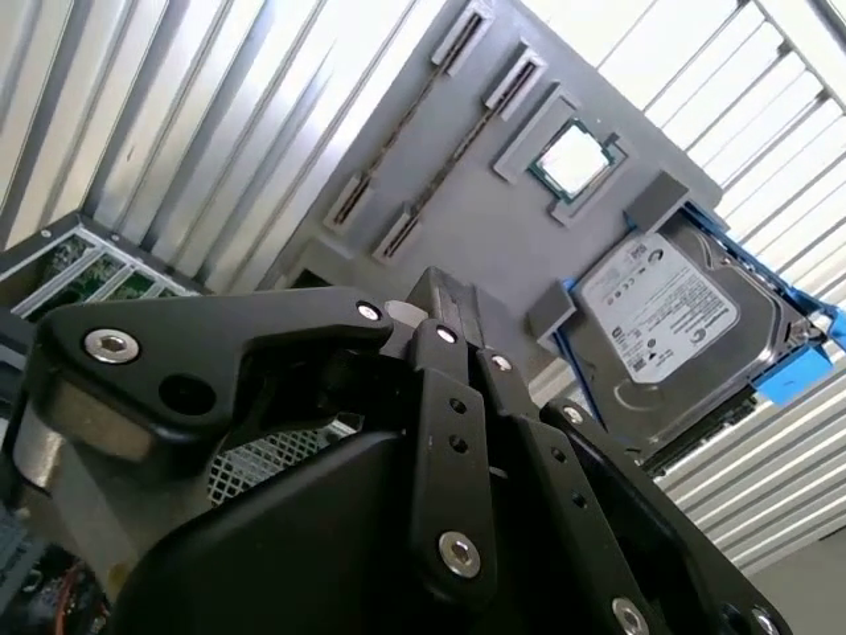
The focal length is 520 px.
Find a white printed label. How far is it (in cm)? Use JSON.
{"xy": [658, 311], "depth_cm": 27.5}
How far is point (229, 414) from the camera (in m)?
0.068
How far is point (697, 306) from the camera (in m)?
0.255
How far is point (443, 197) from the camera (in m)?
0.326
